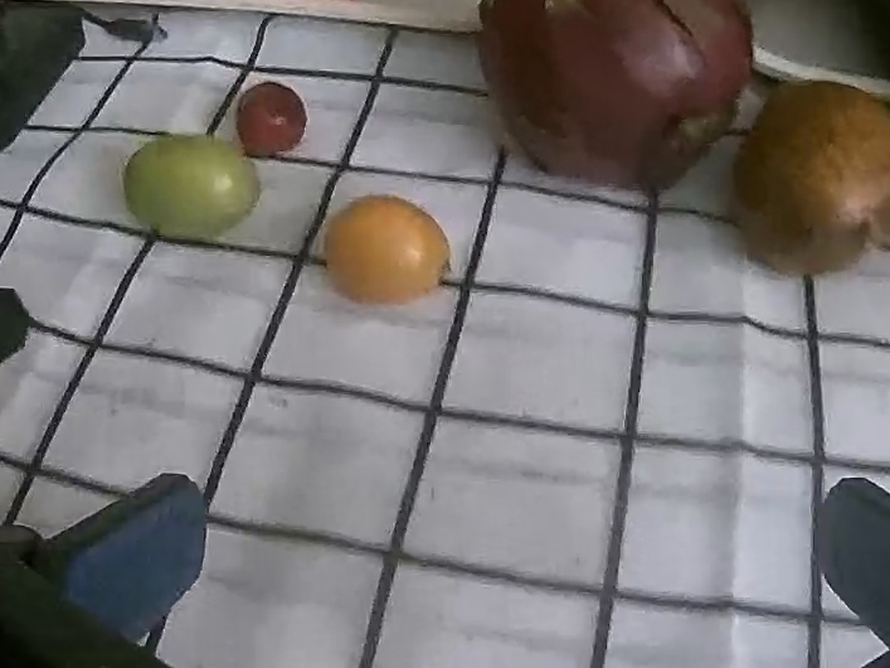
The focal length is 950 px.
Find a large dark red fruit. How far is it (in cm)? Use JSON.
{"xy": [613, 48], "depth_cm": 23.3}
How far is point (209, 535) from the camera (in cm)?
19.7
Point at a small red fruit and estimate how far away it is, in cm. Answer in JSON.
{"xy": [273, 117], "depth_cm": 27.2}
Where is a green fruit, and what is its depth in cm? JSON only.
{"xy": [191, 187], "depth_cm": 24.2}
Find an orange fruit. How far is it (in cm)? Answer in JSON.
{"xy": [387, 250], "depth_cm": 23.1}
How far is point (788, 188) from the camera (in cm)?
23.9
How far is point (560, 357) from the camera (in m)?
0.23
